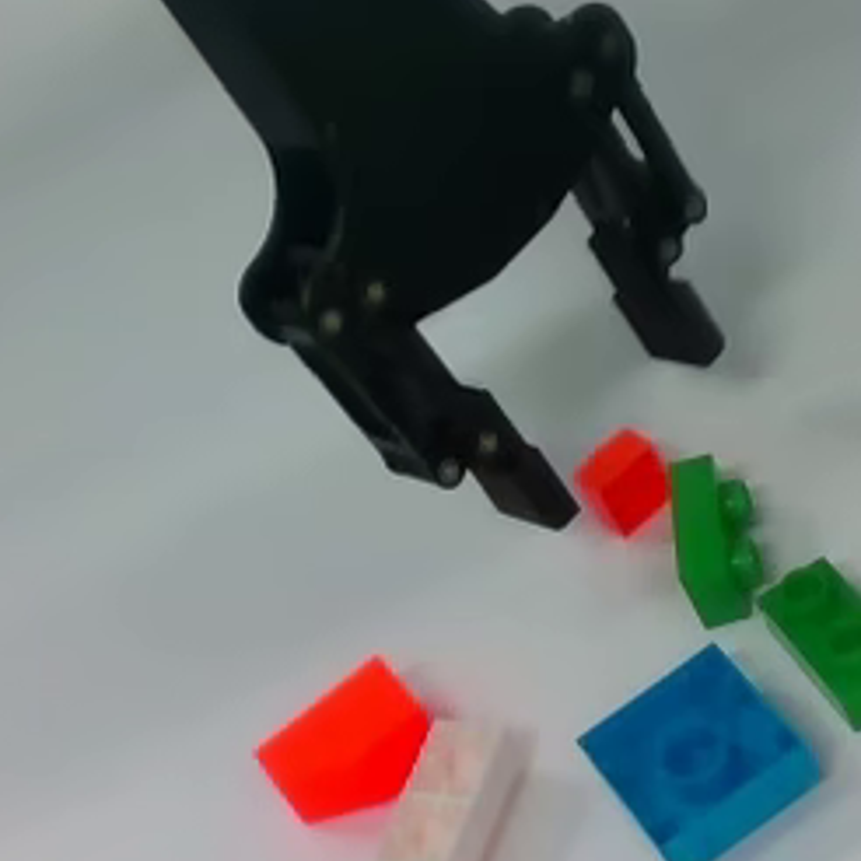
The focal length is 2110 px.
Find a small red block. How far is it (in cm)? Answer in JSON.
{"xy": [344, 754], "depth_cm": 40.9}
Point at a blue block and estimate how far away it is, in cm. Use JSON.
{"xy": [701, 761], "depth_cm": 37.7}
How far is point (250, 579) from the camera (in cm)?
48.0
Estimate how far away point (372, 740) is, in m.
0.409
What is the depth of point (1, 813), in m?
0.462
